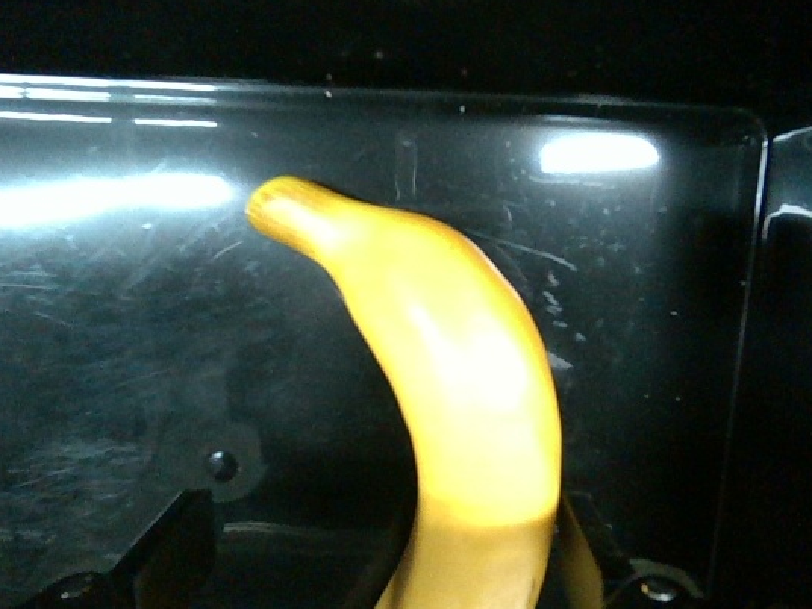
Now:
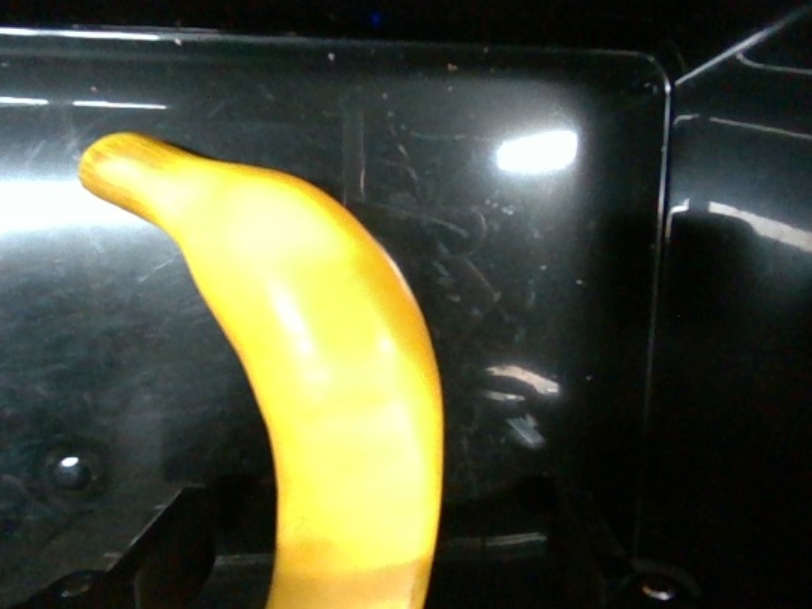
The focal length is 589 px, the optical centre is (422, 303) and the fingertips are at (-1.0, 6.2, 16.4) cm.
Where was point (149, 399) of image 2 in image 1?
[291, 402]
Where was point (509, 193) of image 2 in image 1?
[615, 232]
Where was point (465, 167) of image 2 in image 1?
[577, 208]
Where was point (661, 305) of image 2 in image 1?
[752, 323]
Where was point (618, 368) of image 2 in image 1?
[705, 391]
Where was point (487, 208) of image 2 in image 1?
[594, 245]
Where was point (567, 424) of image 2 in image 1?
[655, 439]
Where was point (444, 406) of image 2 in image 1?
[561, 424]
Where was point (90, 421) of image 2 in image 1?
[238, 421]
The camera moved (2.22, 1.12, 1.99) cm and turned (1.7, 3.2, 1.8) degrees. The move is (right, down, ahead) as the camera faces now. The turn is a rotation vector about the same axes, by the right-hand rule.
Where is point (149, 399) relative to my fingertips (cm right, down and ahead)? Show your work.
Same point in image 1: (291, 402)
Lens distortion: small
Without the rotation = (291, 402) rotated by (-1.7, -3.2, -1.8) degrees = (259, 426)
Parallax in x = 259 - 149 = 110 px
Pixels from centre = 259 - 422 = -163 px
Depth = (focal length × move right - pixels from centre × move ahead) / parallax = (589 × 2.22 - (-163) × 1.99) / 110 = (1307.58 - (-324.37)) / 110 = 1631.95 / 110 = 14.8 cm
Right of the camera = (x - centre x) × depth / focal length = (149 - 422) × 14.8 / 589 = -6.9 cm
Down from the camera = (y - centre y) × depth / focal length = (399 - 303) × 14.8 / 589 = 2.4 cm
Offset = (right, down, depth) - fingertips = (-6.9, 2.4, 14.8) - (-1.0, 6.2, 16.4) = (-5.9, -3.8, -1.6) cm
Between the fingers? no
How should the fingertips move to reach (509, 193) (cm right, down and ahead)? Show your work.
Same point in image 1: (615, 232)
Lens distortion: small
Without the rotation = (615, 232) rotated by (-1.7, -3.2, -1.8) degrees = (577, 245)
Parallax in x = 577 - 509 = 68 px
Pixels from centre = 577 - 422 = 155 px
Depth = (focal length × move right - pixels from centre × move ahead) / parallax = (589 × 2.22 - 155 × 1.99) / 68 = (1307.58 - 308.45) / 68 = 999.13 / 68 = 14.7 cm
Right of the camera = (x - centre x) × depth / focal length = (509 - 422) × 14.7 / 589 = 2.2 cm
Down from the camera = (y - centre y) × depth / focal length = (193 - 303) × 14.7 / 589 = -2.7 cm
Offset = (right, down, depth) - fingertips = (2.2, -2.7, 14.7) - (-1.0, 6.2, 16.4) = (3.2, -8.9, -1.7) cm
Between the fingers? no
